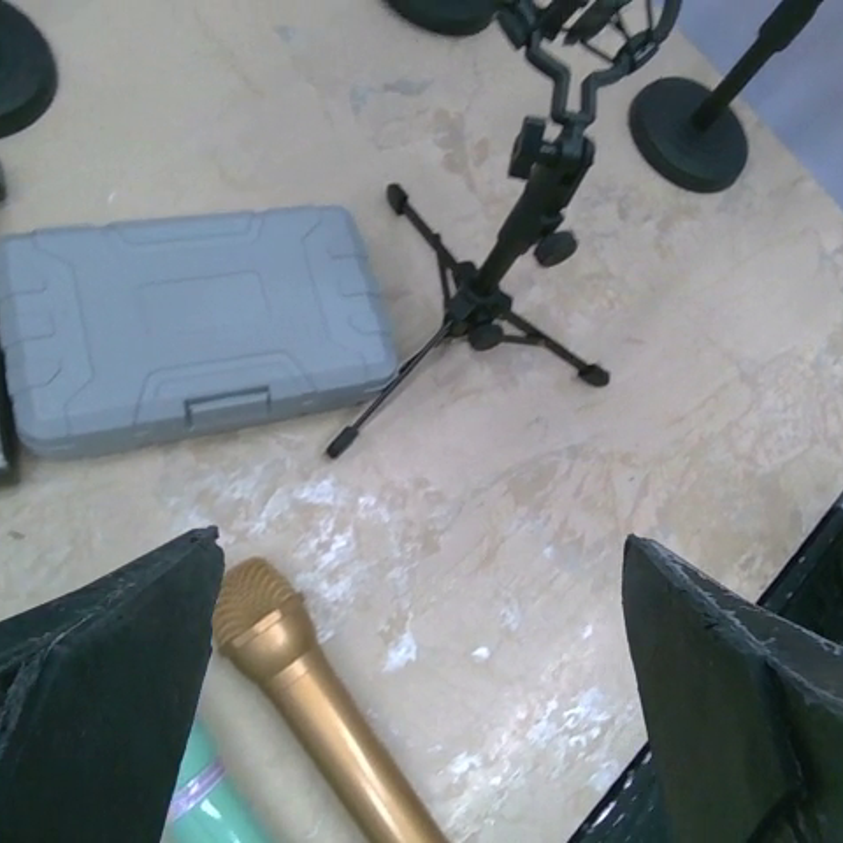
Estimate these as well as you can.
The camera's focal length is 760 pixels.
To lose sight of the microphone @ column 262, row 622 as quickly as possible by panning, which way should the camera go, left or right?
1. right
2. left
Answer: 1
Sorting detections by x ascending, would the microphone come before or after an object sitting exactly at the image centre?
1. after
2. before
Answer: 2
